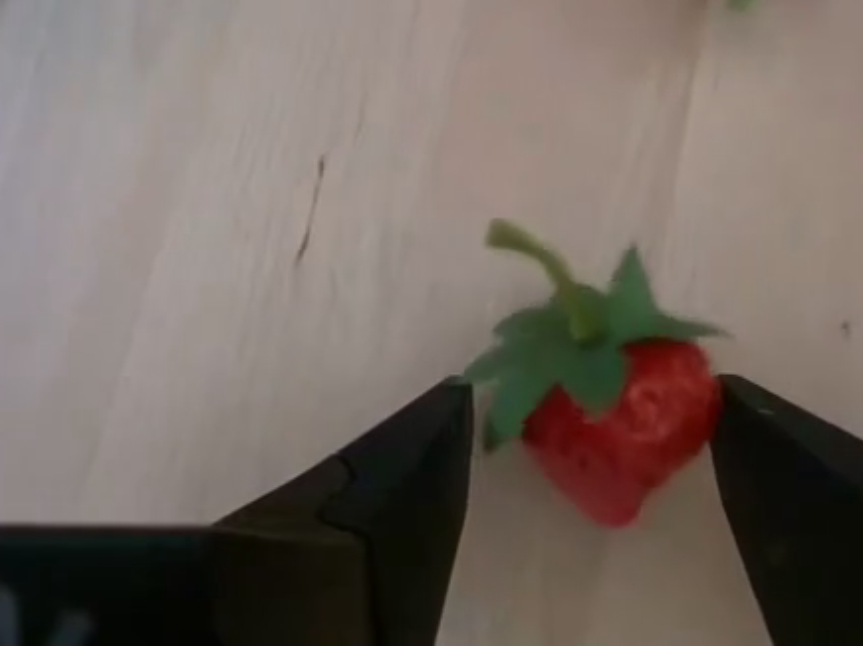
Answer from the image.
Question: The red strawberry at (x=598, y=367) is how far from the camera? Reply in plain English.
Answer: The distance between the lens and the red strawberry at (x=598, y=367) is 92 mm.

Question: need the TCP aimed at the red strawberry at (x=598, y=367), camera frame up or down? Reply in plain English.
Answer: Per the wrist feed, pointing the jaws at the red strawberry at (x=598, y=367) needs a move up.

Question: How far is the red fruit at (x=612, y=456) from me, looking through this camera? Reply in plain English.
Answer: Looking through the camera, the red fruit at (x=612, y=456) is about 90 mm away.

